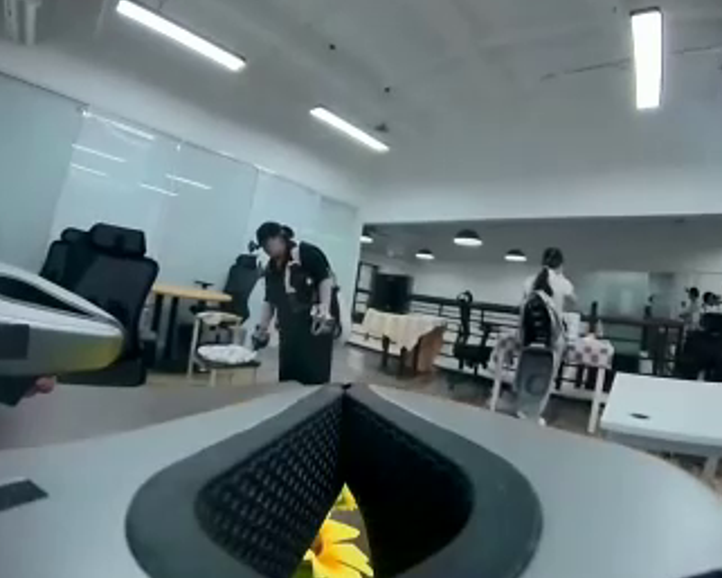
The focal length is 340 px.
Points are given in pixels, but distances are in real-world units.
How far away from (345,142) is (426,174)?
1522 mm

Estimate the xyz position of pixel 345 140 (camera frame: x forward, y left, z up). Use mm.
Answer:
(5466, 274, 2552)

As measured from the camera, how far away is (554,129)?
3.914m

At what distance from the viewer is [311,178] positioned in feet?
16.829

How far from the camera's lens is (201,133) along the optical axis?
372.8cm

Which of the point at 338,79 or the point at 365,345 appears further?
the point at 365,345

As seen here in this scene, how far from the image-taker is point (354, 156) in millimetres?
5701

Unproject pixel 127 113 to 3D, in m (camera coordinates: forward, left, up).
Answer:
(3.035, 2.687, 1.876)

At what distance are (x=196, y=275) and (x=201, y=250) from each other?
318 mm

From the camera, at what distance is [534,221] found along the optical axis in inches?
169.60

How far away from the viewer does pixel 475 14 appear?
2.581m

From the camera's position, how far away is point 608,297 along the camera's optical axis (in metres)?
4.623

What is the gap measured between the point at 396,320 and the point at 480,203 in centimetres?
211.7

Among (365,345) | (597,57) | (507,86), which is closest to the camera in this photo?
(597,57)

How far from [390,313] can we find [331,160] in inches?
109.08

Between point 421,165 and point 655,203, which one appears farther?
point 421,165

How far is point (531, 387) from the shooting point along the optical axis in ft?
9.116

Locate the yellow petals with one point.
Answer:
(329,554)
